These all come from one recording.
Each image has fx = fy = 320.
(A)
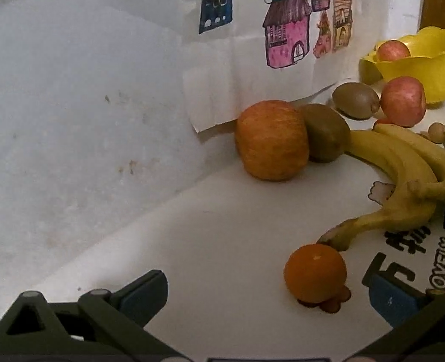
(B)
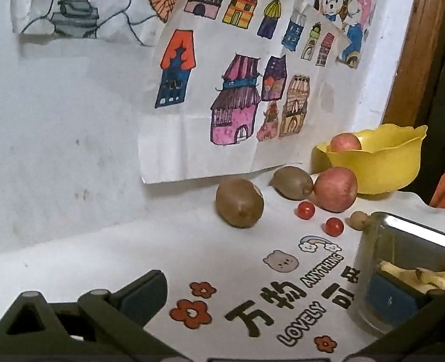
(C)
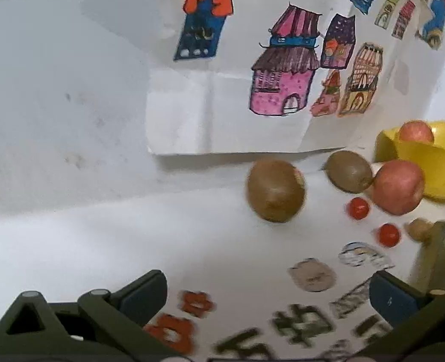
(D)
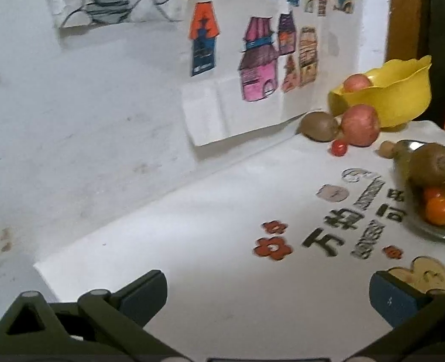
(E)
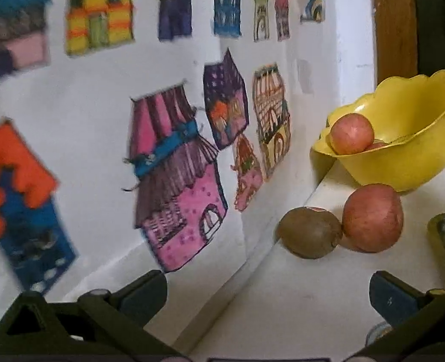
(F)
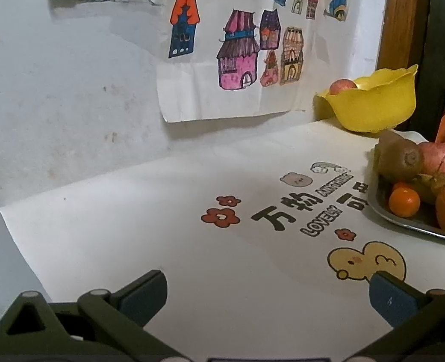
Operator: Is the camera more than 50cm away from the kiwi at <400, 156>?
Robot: no
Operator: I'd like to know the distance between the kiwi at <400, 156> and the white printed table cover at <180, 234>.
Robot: 25.2cm
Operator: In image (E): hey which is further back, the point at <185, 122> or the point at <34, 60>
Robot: the point at <185, 122>
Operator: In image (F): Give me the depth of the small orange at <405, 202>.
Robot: 27.7cm
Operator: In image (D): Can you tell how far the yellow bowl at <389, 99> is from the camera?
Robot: 49.4cm
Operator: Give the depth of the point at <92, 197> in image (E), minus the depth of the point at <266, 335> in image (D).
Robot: -2.8cm
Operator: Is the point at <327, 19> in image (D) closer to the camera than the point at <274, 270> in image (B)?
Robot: no
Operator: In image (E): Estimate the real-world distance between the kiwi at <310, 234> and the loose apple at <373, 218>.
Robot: 6.3cm
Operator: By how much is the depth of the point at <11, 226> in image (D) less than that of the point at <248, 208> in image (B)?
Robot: 13.6cm
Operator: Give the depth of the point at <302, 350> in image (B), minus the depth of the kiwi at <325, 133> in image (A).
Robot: -5.9cm
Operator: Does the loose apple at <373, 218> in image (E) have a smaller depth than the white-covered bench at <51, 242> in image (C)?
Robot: no
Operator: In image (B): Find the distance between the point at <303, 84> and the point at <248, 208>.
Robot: 24.8cm
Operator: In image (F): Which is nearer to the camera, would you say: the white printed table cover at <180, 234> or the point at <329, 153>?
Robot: the white printed table cover at <180, 234>
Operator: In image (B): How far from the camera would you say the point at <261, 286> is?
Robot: 27.4cm
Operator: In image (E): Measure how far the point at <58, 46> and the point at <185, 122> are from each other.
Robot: 9.7cm
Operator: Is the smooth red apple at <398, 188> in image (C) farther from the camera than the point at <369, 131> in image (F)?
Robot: no
